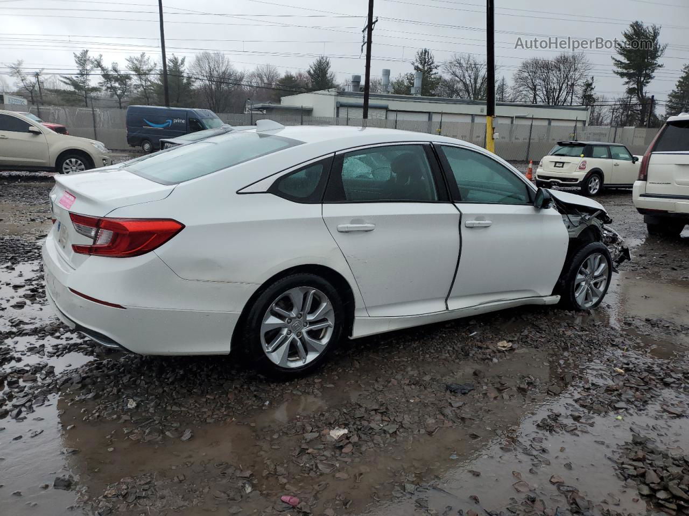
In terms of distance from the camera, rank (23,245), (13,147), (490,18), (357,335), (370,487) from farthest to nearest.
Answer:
(490,18), (13,147), (23,245), (357,335), (370,487)

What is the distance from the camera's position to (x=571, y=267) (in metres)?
4.79

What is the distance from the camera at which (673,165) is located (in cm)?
813

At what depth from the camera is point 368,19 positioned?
25125 millimetres

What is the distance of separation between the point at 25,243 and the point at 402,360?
5.34m

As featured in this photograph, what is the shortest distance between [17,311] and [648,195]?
343 inches

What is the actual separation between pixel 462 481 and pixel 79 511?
1.73 metres

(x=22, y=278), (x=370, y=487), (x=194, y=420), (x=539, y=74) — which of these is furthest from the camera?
(x=539, y=74)

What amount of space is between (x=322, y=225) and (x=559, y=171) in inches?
558

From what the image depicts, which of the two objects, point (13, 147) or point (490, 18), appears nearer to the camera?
point (13, 147)

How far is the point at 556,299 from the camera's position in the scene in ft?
15.4

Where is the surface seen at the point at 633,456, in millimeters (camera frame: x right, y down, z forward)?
(1541, 1061, 2867)

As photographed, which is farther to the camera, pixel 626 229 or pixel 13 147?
pixel 13 147

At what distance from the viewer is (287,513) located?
234cm

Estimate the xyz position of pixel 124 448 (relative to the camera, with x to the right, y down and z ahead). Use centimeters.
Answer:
(-112, 97, 273)

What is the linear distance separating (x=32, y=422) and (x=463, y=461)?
2308 mm

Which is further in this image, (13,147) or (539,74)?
(539,74)

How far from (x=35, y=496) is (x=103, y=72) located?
58827 mm

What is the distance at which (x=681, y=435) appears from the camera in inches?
122

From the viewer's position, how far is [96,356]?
145 inches

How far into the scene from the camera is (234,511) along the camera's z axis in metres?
2.33

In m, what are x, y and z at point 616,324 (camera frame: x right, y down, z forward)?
(2.47, 0.60, 4.88)

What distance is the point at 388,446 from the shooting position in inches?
112
